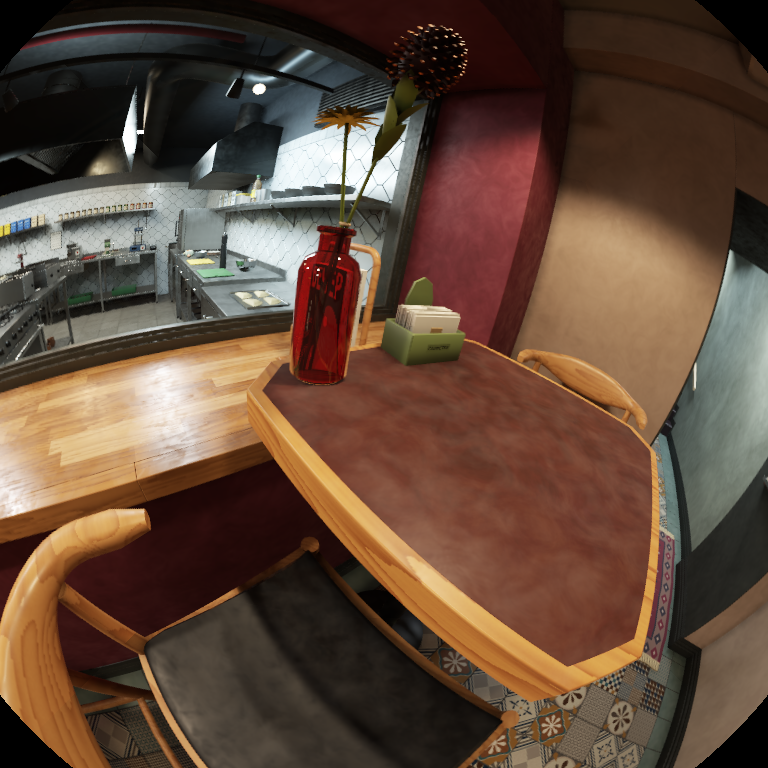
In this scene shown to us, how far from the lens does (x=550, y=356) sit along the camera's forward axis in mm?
1023

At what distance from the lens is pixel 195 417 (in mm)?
507

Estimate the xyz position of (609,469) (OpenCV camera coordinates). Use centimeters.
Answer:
(33.8, 12.8, 34.4)

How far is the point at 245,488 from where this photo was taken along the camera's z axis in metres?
0.55

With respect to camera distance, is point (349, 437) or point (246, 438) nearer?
point (349, 437)

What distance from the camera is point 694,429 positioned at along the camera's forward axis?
2196 mm

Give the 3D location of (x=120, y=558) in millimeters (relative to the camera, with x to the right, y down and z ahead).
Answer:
(-544, 360, 365)

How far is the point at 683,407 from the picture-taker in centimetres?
286.2

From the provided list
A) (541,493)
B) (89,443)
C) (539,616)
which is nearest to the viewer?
(539,616)

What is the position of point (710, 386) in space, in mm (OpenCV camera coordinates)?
(4096, 31, 2107)

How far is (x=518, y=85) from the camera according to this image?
1.990 feet

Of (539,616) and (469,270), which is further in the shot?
(469,270)

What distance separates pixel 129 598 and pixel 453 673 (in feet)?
3.87

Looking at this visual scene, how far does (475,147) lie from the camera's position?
84.5cm

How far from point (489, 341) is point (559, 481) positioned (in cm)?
79.9

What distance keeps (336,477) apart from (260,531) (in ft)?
1.78

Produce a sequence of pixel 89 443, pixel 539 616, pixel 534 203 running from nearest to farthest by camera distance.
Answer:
pixel 539 616 → pixel 89 443 → pixel 534 203

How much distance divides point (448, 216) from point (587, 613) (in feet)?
3.98

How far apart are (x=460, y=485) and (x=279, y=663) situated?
400mm

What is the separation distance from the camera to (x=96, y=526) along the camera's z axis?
0.18m

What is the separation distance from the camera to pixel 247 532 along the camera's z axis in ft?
2.01

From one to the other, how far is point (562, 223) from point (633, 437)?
3.172 feet
